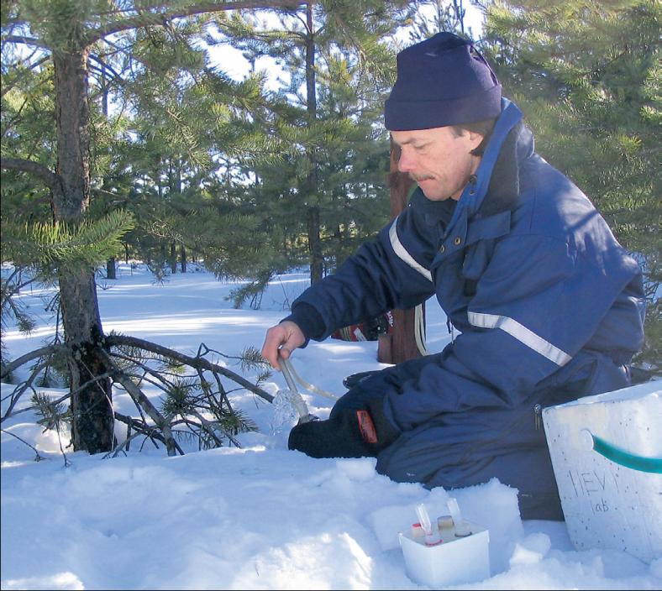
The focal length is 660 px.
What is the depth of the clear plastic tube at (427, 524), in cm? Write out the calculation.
Endpoints: (422, 503), (434, 545)
Physical size ≈ 9.6 cm
Size in the image = √((434 − 422)² + (545 − 503)²) = 44 px
Depth = focal length × physical size / size in the image = 660 × 9.6 / 44 = 144.0 cm
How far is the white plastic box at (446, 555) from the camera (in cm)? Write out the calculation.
Endpoints: (402, 556), (489, 556)
Physical size ≈ 19.1 cm
Size in the image = 489 − 402 = 87 px
Depth = focal length × physical size / size in the image = 660 × 19.1 / 87 = 144.9 cm
